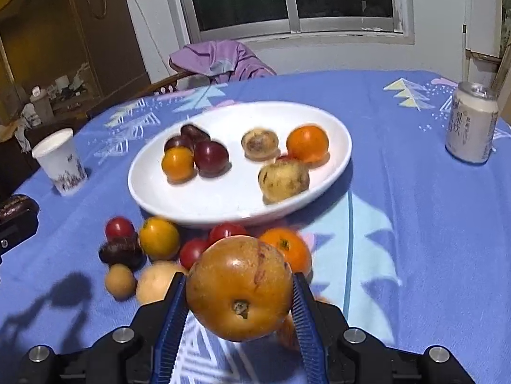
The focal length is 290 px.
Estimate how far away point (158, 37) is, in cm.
130.2
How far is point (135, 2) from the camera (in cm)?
117.3
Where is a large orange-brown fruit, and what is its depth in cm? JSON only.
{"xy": [239, 284], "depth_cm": 10.5}
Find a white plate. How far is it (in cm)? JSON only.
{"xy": [232, 197], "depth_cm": 29.9}
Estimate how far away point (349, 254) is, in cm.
22.5
